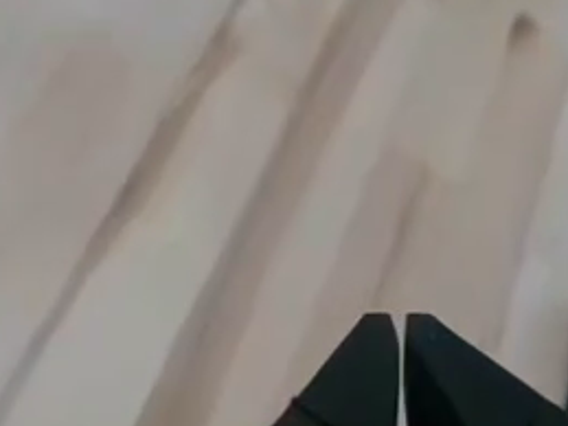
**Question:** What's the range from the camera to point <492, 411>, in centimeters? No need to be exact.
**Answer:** 7

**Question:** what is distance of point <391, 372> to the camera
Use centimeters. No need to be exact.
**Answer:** 8

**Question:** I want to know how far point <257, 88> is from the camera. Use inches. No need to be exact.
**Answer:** 13

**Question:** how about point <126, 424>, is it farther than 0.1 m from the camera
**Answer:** Yes.

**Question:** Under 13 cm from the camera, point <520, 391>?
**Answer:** Yes.

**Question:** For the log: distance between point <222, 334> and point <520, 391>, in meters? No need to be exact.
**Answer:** 0.22

